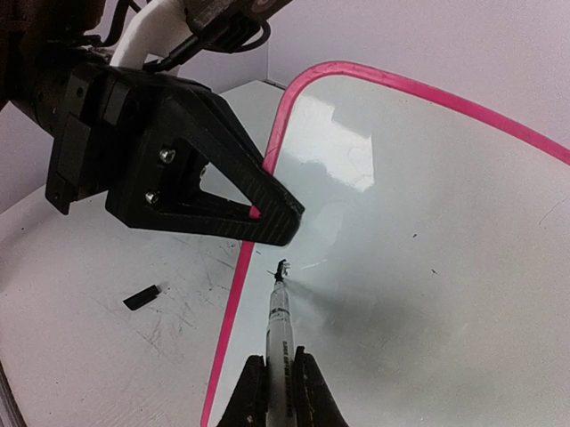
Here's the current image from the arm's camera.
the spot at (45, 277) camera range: 32.1 cm
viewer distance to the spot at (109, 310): 30.4 cm
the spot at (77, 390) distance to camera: 23.5 cm
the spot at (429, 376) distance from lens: 12.1 cm
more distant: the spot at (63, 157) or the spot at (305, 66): The spot at (305, 66)
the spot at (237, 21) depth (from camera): 11.4 cm
